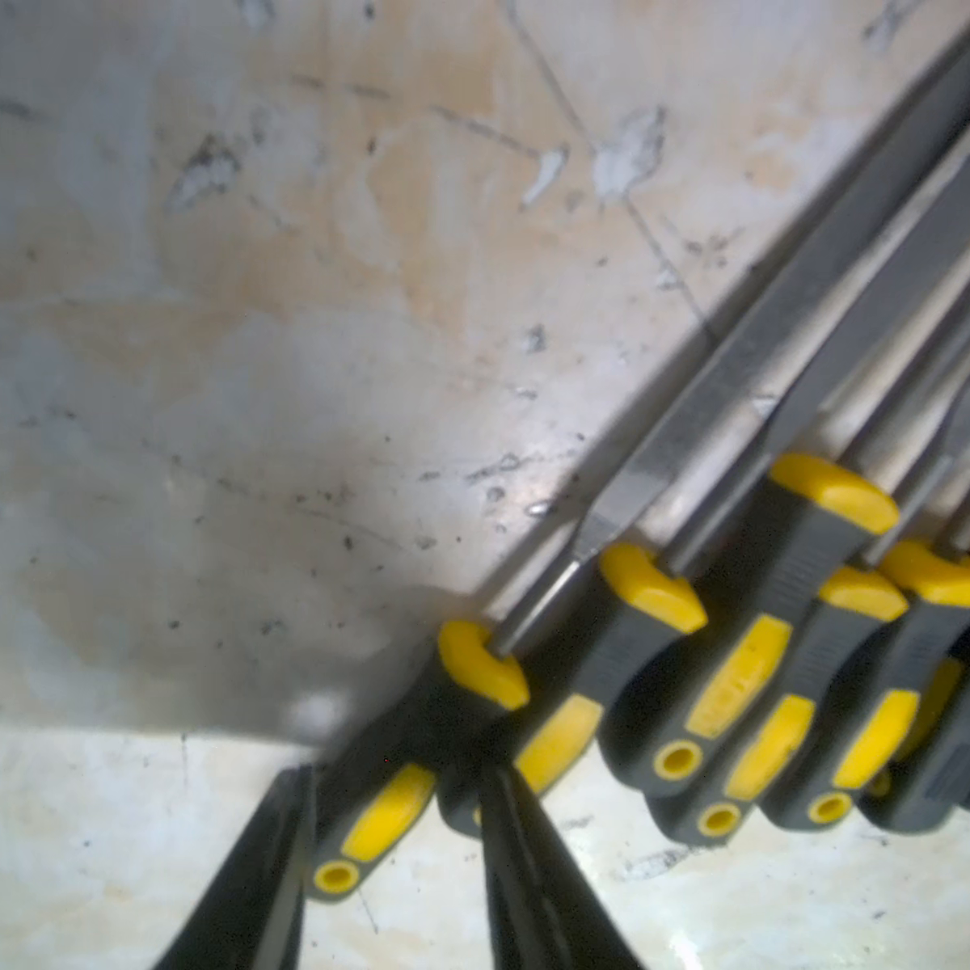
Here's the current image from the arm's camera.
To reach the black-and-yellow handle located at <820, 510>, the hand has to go right.
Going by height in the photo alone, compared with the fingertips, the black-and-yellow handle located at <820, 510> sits higher.
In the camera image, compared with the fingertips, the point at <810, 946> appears lower.
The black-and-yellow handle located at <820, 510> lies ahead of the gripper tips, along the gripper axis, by 0.6 centimeters.
